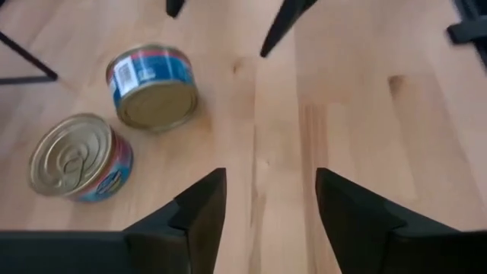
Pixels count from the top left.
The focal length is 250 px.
* **fingertip move to the tins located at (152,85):** left 3.6 inches / up 1.0 inches / forward 4.6 inches
